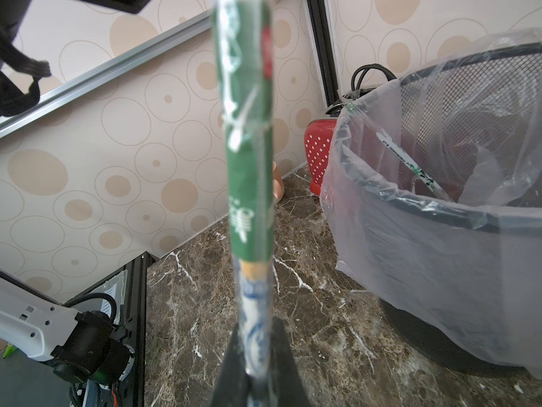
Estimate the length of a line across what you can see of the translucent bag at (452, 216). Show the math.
Real size ≈ 27.2 cm
Endpoints: (452, 55), (452, 340)
Apparent size = 340 - 55 = 285 px
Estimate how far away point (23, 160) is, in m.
0.501
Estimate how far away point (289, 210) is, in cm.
59.3
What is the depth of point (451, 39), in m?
0.392
